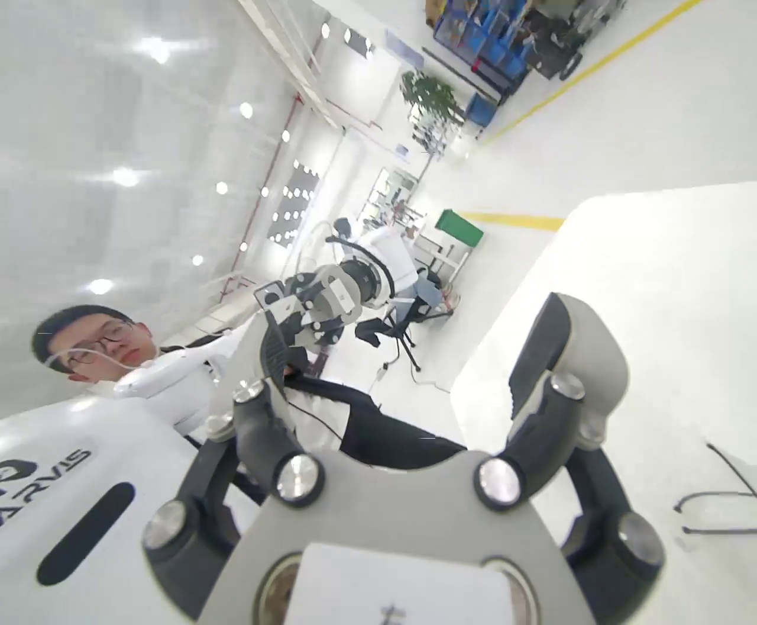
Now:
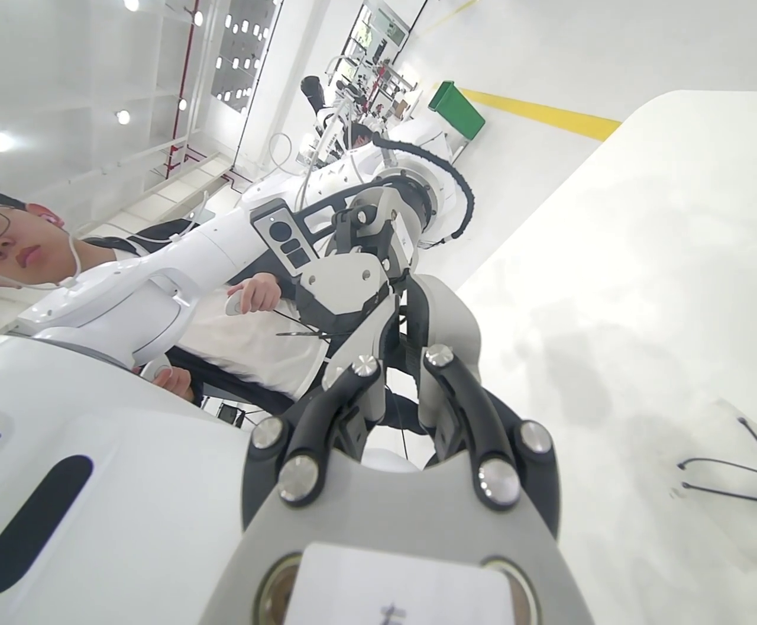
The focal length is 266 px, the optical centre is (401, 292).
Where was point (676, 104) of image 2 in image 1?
[595, 205]
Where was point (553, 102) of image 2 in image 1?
[535, 213]
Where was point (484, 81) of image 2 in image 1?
[478, 205]
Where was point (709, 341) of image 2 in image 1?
[665, 376]
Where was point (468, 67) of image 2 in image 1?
[465, 197]
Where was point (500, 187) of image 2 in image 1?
[505, 281]
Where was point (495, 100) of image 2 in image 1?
[489, 217]
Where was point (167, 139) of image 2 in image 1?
[227, 272]
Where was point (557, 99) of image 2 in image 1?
[538, 211]
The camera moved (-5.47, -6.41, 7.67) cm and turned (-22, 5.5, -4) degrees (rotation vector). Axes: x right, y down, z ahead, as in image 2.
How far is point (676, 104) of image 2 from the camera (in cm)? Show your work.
Same point in image 1: (595, 205)
Lens distortion: small
With the camera's turn undone = (595, 205) rotated by (22, -5.5, 4) degrees = (604, 97)
Shift in x = 604 - 676 = -72 px
Pixels from centre = 604 - 401 = 203 px
Depth = (focal length · move right - pixels from centre · move ahead) / shift = (266 · (-5.47) - 203 · 7.67) / (-72) = (-1455.02 - 1557.01) / (-72) = -3012.03 / (-72) = 41.8 cm
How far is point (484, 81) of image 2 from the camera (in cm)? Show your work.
Same point in image 1: (478, 205)
Lens distortion: small
With the camera's turn undone = (478, 205) rotated by (22, -5.5, 4) degrees = (476, 79)
Shift in x = 476 - 484 = -8 px, too small to triangulate
Depth ≈ 288.3 cm
